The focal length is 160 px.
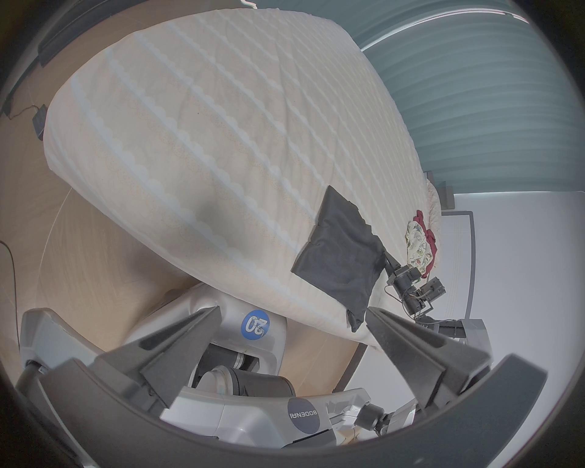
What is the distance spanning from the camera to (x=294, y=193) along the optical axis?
28.8 centimetres

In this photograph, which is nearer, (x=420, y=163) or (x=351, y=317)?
(x=351, y=317)

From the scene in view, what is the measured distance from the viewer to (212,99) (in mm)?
190

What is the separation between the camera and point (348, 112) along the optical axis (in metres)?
0.411

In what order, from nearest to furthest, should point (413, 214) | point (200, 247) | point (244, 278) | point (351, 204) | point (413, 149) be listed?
point (200, 247)
point (244, 278)
point (351, 204)
point (413, 214)
point (413, 149)

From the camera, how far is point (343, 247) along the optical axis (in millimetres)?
342

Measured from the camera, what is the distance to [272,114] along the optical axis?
0.255m

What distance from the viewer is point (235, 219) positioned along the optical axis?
22.6 cm

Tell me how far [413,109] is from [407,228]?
1192mm

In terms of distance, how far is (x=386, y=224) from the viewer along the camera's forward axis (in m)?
0.542

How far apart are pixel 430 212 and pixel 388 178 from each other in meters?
0.958

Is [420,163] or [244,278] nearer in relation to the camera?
[244,278]

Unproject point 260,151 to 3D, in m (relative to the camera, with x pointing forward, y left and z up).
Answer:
(0.246, 0.053, 0.139)

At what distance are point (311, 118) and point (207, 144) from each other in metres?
0.248

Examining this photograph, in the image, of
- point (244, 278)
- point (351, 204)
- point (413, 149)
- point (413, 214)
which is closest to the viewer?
point (244, 278)

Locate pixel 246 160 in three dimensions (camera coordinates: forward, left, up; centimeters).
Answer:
(23.2, 7.3, 11.6)

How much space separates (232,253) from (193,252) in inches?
2.18

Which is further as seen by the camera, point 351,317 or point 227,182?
point 351,317

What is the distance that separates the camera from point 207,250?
0.680 ft

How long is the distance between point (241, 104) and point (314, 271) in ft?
1.101

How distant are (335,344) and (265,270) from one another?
1.632m

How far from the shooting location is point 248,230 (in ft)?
0.783

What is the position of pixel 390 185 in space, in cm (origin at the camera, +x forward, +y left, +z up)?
(57.7, -40.9, 20.3)
